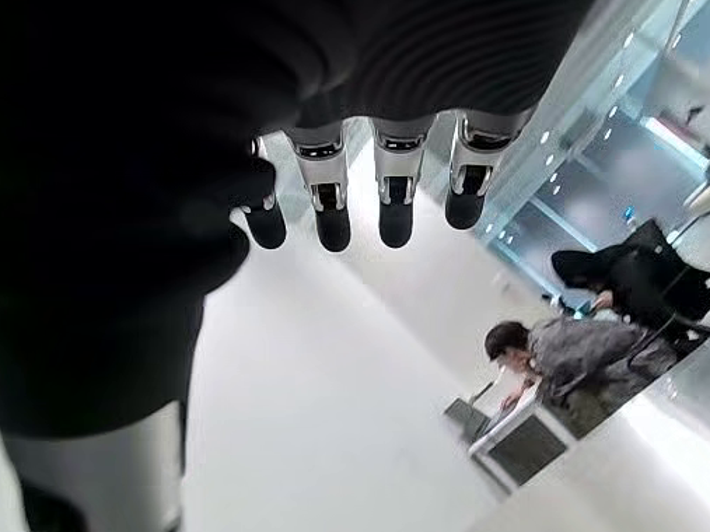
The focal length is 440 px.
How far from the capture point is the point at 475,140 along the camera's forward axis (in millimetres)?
131

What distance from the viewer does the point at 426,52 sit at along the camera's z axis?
0.243 ft

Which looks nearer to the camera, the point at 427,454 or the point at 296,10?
the point at 296,10

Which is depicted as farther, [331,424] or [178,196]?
[331,424]

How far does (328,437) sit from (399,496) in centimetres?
29.6

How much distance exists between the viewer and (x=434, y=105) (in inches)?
3.42

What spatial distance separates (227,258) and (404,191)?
0.132 metres

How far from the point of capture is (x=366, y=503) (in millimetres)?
1218

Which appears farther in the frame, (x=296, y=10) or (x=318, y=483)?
(x=318, y=483)

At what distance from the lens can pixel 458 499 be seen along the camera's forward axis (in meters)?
1.462

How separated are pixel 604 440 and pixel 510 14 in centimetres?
71.1

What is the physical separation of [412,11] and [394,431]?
1.560m

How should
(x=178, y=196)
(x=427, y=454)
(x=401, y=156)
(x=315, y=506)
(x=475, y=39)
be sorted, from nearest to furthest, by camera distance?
(x=178, y=196) < (x=475, y=39) < (x=401, y=156) < (x=315, y=506) < (x=427, y=454)

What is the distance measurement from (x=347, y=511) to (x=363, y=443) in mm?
237

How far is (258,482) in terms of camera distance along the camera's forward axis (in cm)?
105.9

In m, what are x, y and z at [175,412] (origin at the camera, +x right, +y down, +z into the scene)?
(-0.025, 0.020, 0.060)

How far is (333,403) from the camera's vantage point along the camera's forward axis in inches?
55.04

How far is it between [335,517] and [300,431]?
24.5 centimetres

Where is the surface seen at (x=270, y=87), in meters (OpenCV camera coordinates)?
(-0.011, -0.022, 0.059)

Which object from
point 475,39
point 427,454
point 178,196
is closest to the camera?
point 178,196

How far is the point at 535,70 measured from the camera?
0.256 feet

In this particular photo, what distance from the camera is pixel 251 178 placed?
0.062 metres

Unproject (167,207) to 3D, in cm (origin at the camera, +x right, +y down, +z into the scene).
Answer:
(-2.1, -0.6, 5.1)
